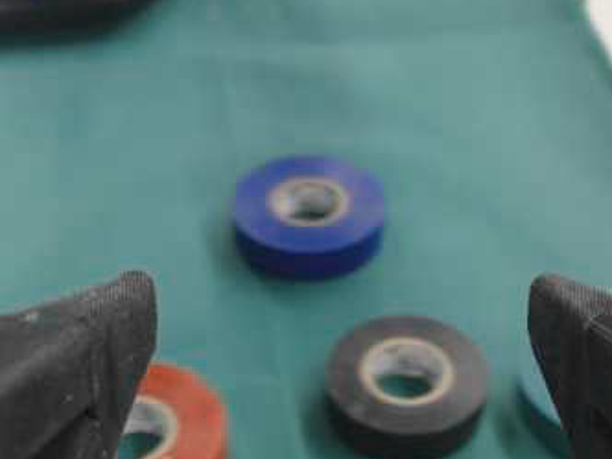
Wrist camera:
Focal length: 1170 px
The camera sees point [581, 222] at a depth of 23 inches.
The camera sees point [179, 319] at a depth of 21 inches.
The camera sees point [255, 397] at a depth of 19 inches.
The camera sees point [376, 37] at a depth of 28 inches.
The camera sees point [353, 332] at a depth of 19 inches.
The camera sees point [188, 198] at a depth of 23 inches.
